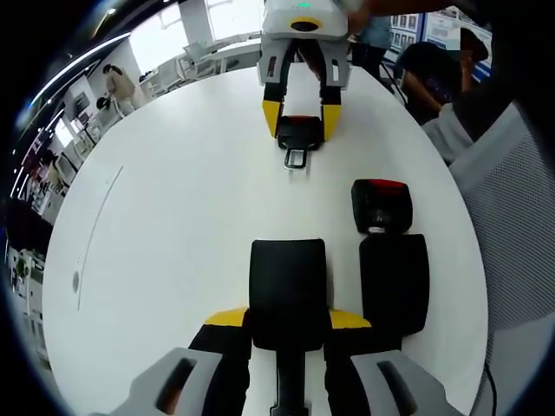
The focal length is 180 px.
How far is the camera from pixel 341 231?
154 millimetres

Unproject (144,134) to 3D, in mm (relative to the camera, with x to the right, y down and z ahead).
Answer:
(-322, -196, 290)

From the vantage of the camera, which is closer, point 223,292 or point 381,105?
point 223,292

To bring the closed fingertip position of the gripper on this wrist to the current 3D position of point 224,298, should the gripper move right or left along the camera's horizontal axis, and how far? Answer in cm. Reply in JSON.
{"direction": "left", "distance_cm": 5.4}

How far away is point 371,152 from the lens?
0.197m

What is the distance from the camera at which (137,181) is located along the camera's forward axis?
213 mm

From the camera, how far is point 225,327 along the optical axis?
0.078m

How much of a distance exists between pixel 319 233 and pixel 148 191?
22.7 cm

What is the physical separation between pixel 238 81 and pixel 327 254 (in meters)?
0.460

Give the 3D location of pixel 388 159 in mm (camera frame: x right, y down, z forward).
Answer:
(125, -76, 192)

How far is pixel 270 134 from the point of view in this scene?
0.730ft

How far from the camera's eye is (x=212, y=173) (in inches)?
7.78

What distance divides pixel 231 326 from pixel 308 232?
0.100m

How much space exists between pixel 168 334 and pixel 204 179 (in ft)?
0.560

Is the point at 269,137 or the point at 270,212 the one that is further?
the point at 269,137

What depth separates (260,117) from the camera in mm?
247

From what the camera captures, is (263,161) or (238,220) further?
(263,161)

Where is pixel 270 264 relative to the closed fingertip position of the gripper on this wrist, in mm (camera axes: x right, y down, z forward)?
(-14, -30, 1)

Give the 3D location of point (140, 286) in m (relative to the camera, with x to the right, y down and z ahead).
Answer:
(-0.153, 0.069, 0.140)

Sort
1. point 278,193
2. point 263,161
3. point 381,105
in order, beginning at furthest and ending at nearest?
1. point 381,105
2. point 263,161
3. point 278,193

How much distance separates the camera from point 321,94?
169 mm

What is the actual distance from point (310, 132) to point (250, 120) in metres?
0.112

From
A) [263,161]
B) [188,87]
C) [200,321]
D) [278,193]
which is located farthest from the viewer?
[188,87]

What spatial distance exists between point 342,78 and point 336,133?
78 mm

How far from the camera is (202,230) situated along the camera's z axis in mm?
164

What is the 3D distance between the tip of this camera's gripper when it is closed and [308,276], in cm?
2.7

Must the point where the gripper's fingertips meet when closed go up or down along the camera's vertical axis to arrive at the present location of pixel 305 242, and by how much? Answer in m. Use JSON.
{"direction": "up", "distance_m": 0.044}
